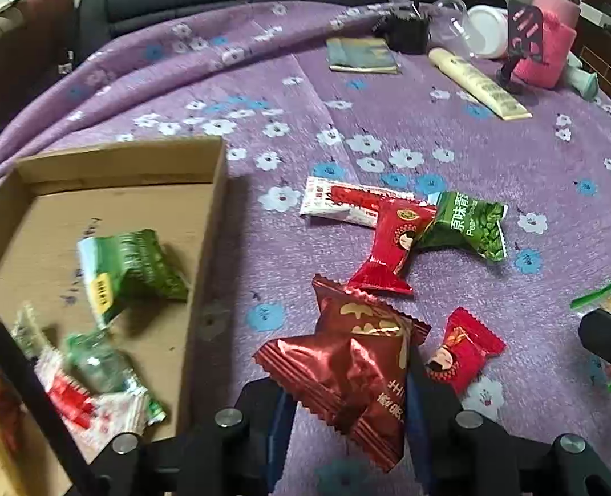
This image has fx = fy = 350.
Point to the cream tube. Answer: x=482, y=84
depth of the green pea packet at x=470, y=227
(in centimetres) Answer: approximately 18.0 centimetres
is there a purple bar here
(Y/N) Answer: N
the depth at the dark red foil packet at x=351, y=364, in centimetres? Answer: approximately 9.6 centimetres
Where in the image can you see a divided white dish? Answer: not visible
